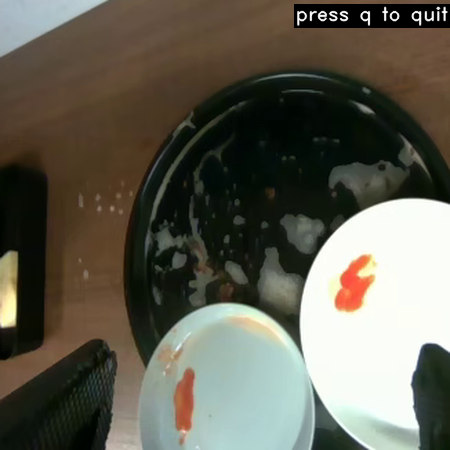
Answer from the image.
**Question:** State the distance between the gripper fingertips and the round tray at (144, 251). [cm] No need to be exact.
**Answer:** 45 cm

